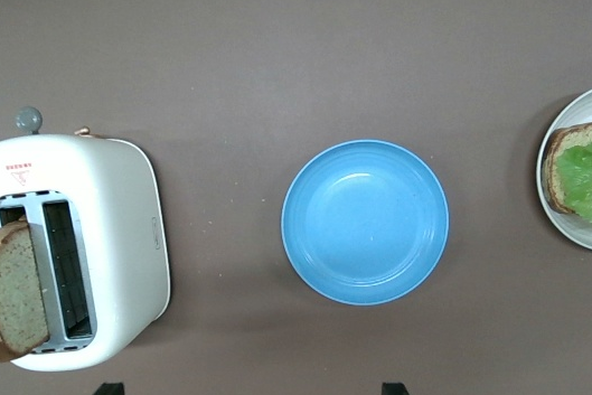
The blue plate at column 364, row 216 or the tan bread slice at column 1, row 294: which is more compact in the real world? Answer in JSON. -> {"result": "tan bread slice"}
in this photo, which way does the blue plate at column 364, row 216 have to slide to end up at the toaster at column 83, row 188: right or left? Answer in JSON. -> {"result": "left"}
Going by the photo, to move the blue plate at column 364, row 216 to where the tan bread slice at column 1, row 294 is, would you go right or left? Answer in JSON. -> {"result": "left"}
